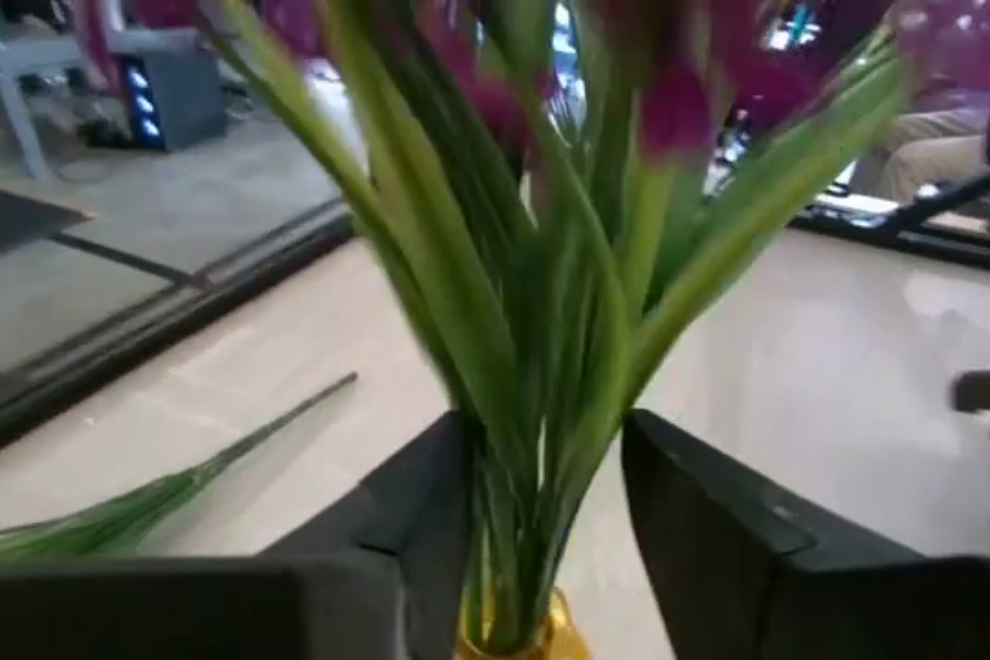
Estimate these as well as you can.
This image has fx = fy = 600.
Operator: to point at the loose green sprig at 142,505 how must the gripper move in left right and up down
A rough figure will do.
Robot: Left by 0.19 meters and down by 0.13 meters.
Operator: How far away along the pointing direction is the loose green sprig at 142,505 from the gripper fingertips? A rough figure will do.
Robot: Around 0.15 meters.
